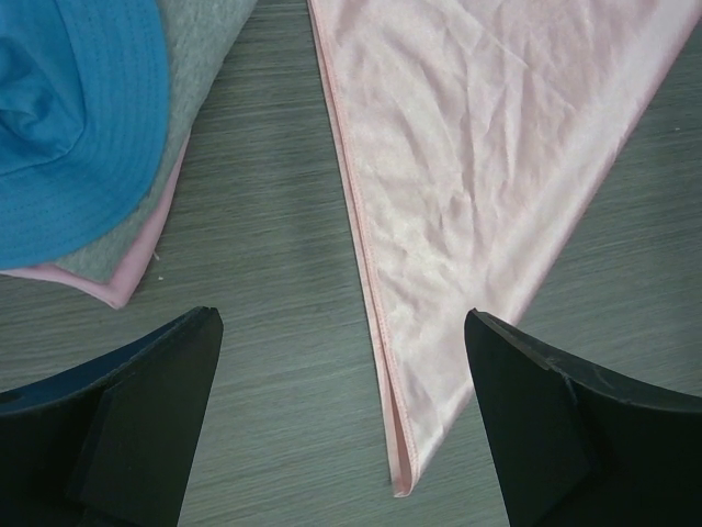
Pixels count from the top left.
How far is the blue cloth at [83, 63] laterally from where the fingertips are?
From here, 14.4 cm left.

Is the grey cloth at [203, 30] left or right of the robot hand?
That's left.

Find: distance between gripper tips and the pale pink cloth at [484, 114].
The gap is 25.4 cm.

